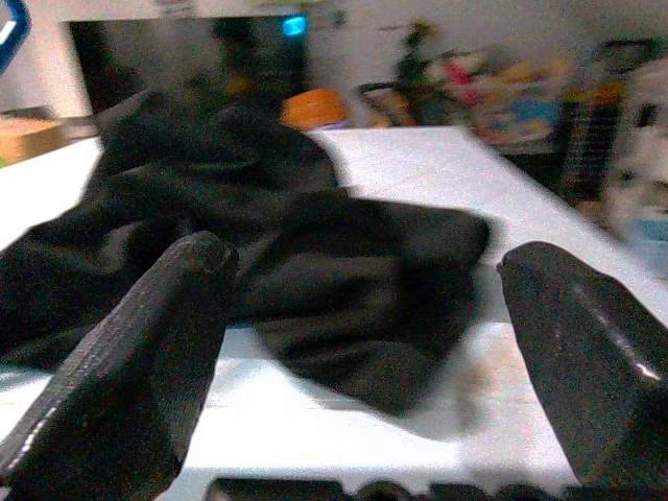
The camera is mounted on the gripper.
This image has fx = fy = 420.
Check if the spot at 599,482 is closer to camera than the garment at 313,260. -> yep
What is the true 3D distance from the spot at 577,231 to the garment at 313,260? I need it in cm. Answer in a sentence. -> The actual distance between the spot at 577,231 and the garment at 313,260 is close to 26.1 cm.
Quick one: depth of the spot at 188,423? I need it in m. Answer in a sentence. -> From the lens, the spot at 188,423 is about 0.073 m away.
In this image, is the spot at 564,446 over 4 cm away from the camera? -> yep
